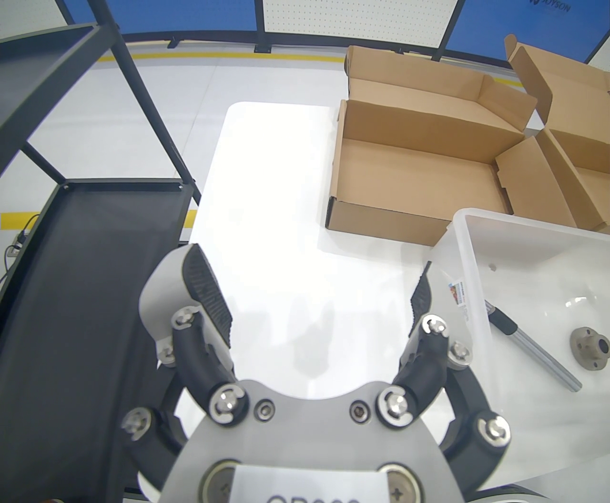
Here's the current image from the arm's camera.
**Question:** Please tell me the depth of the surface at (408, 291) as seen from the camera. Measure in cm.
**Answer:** about 29.1 cm

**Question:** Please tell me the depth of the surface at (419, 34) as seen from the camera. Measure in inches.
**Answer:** about 60.1 in

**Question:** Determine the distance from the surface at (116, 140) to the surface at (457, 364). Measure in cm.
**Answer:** about 192.4 cm

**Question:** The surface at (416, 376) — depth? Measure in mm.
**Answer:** about 69 mm

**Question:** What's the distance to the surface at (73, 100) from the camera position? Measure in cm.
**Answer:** about 157.2 cm

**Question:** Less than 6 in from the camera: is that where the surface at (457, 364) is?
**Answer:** yes

